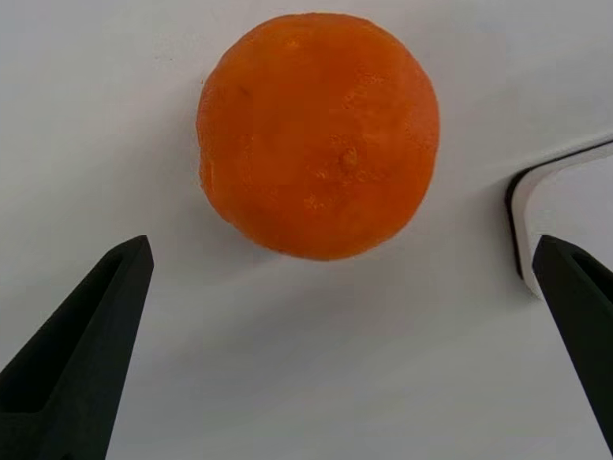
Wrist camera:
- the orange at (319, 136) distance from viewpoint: 125 millimetres
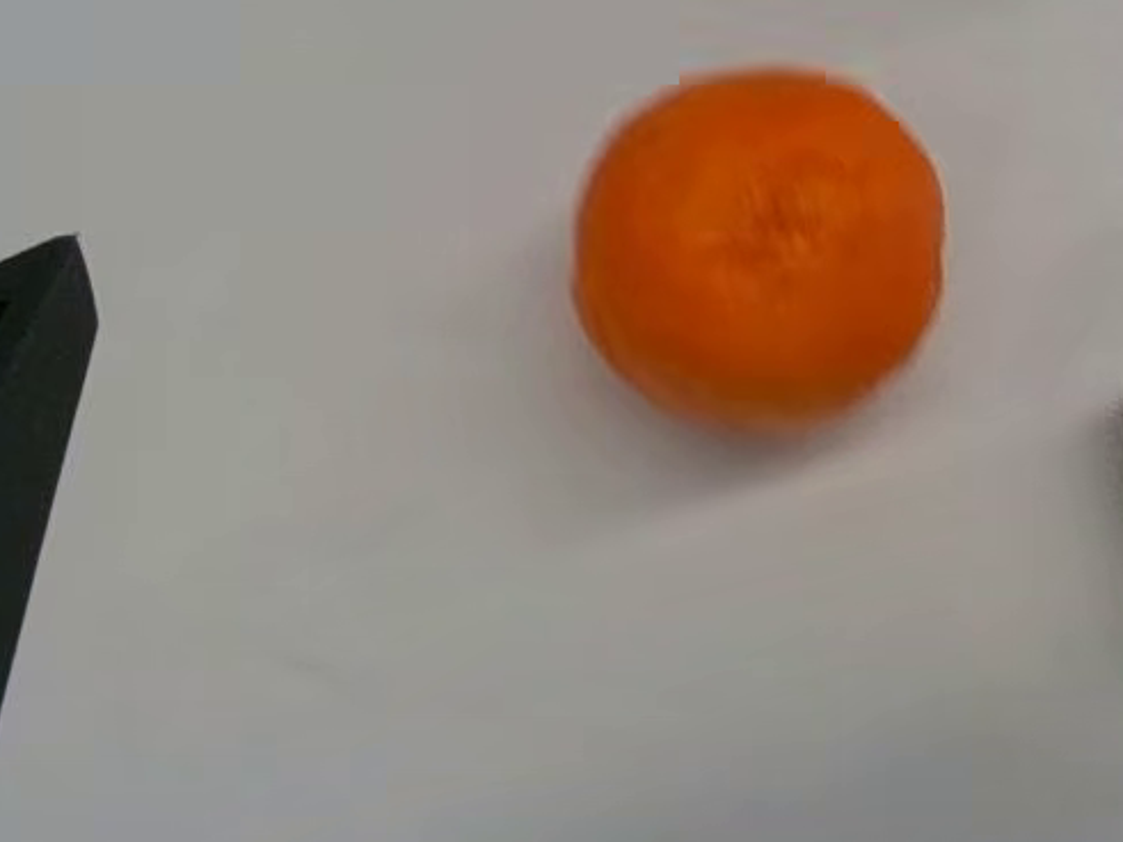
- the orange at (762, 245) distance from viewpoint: 261 millimetres
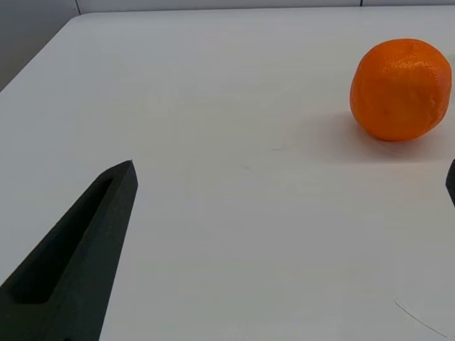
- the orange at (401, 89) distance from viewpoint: 290 millimetres
